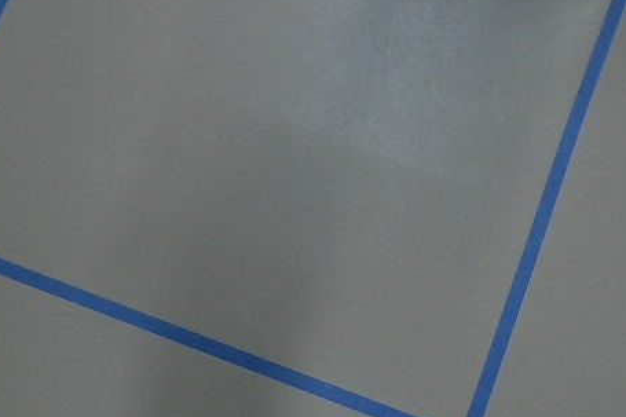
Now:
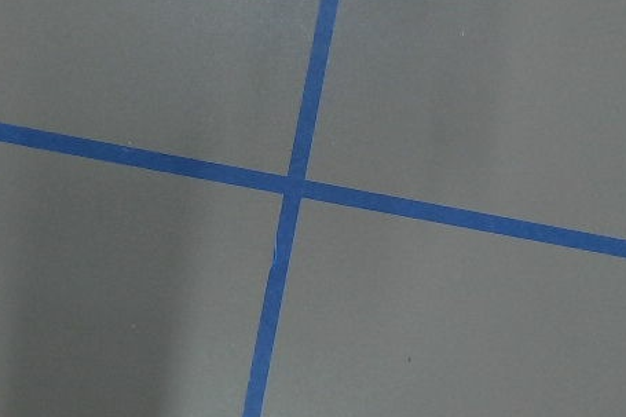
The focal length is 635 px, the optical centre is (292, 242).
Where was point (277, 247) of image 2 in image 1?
out of view
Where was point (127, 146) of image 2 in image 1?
[328, 383]
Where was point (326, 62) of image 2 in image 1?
[509, 339]
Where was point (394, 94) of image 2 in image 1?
[565, 377]
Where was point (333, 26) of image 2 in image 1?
[520, 310]
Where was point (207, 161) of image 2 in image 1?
[393, 408]
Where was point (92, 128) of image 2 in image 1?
[302, 362]
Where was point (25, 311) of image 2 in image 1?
out of view
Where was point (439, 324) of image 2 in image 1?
out of view
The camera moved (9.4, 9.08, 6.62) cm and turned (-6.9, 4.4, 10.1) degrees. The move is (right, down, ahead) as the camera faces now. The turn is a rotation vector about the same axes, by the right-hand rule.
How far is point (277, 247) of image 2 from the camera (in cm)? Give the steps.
Match in image 1: out of view, so can't triangulate
Depth by eye ≈ 35.6 cm
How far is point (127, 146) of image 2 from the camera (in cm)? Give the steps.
Match in image 1: (328, 383)
Lens distortion: small
Without the rotation = (328, 383) rotated by (6.9, -4.4, -10.1) degrees = (296, 301)
Disparity in x = 296 - 127 = 169 px
Pixels from centre = 296 - 292 = 4 px
Depth = (focal length · move right - pixels from centre · move ahead) / disparity = (635 · 9.4 - 4 · 6.62) / 169 = (5969 - 26.48) / 169 = 5942.52 / 169 = 35.2 cm
